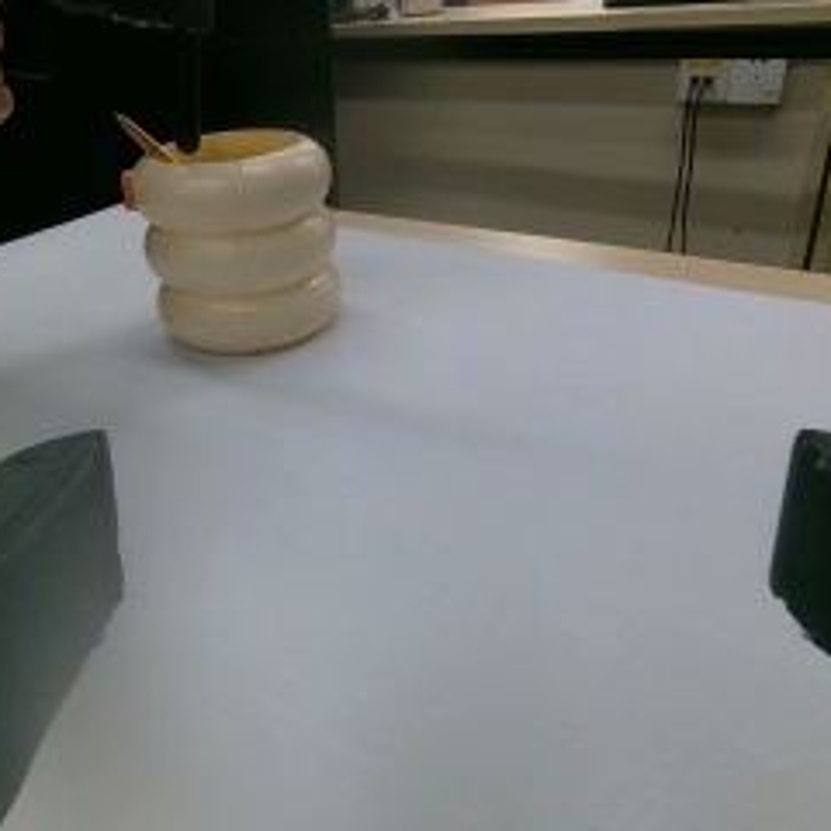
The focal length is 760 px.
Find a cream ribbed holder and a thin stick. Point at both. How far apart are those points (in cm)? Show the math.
Cream ribbed holder: pixel (240, 223), depth ≈ 35.8 cm
Thin stick: pixel (154, 147), depth ≈ 37.5 cm
Difference in the image plane ≈ 6.3 cm
Depth difference = 37.5 − 35.8 = 1.7 cm
Straight-line distance = √(difference in the image plane² + depth difference²) = √(6.3² + 1.7²) = 6.5 cm
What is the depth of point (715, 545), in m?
0.246
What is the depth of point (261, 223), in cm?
36.2
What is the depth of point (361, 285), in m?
0.472
